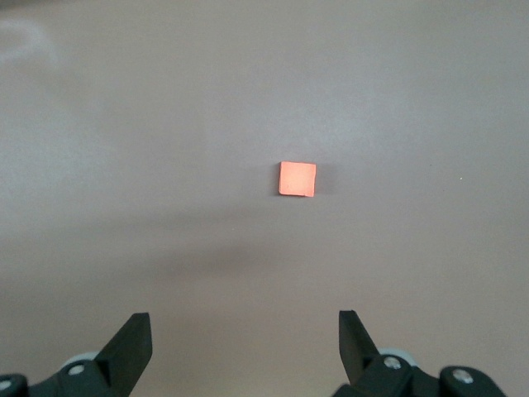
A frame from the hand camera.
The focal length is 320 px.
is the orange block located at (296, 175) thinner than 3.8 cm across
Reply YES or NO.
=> NO
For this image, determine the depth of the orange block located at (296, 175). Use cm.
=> 59.3 cm
